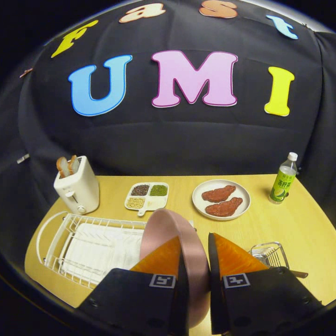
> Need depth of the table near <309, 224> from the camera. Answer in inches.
Around 11.8 inches.
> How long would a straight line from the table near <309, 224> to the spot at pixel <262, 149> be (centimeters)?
roughly 45.2 centimeters
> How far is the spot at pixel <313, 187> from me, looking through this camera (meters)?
0.616 meters from the camera.
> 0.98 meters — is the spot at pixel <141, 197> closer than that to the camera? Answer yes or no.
yes
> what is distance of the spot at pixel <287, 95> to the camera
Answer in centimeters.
Maybe 46.4 centimeters.
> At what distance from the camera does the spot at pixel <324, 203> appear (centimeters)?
It's roughly 51.4 centimeters from the lens.
